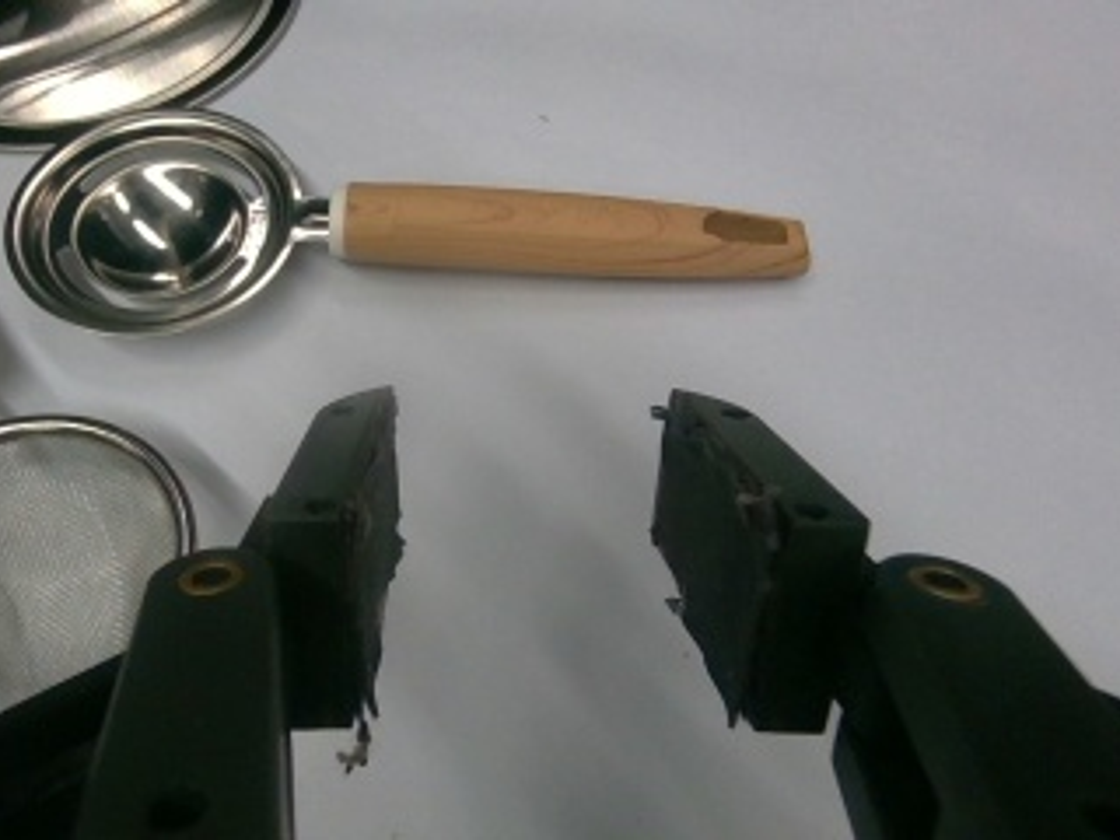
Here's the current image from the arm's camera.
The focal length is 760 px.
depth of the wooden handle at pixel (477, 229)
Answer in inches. Roughly 7.4 inches.
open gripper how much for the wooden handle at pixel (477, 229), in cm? Roughly 2.0 centimeters.
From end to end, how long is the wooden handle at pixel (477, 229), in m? Roughly 0.119 meters.
